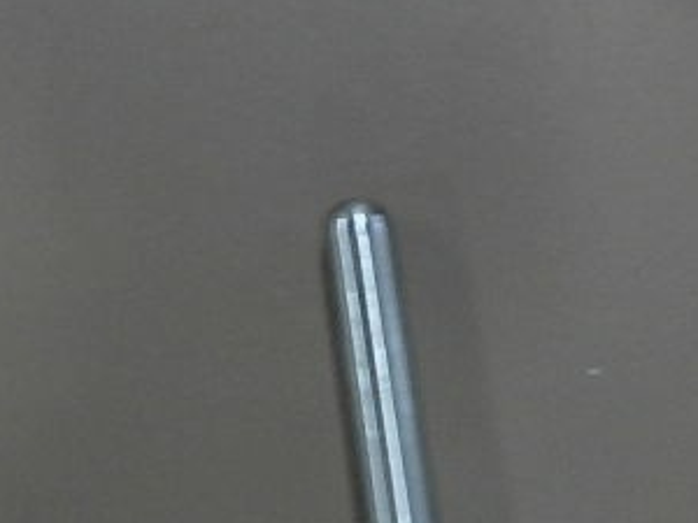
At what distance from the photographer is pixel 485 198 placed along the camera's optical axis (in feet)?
1.242

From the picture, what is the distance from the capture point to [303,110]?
381 mm

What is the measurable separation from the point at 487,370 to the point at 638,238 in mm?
69

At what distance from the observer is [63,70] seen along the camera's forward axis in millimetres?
385

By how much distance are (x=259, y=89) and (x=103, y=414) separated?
12.8 cm

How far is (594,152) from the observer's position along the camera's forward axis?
378 mm

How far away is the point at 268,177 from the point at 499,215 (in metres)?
0.082

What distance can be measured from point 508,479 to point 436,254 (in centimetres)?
8.0

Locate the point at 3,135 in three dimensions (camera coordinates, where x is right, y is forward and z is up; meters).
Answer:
(-0.126, 0.385, 0.046)

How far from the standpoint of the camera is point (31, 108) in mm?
385

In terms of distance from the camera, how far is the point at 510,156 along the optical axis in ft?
1.242

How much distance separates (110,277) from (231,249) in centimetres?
4.5

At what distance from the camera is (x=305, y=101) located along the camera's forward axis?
381 millimetres

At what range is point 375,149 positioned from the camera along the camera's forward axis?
380mm

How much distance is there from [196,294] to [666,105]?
6.95 inches

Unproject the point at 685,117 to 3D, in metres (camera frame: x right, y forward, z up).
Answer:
(0.116, 0.377, 0.050)

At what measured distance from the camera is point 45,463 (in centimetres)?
38.1

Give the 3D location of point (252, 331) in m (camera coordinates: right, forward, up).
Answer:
(-0.034, 0.379, -0.024)
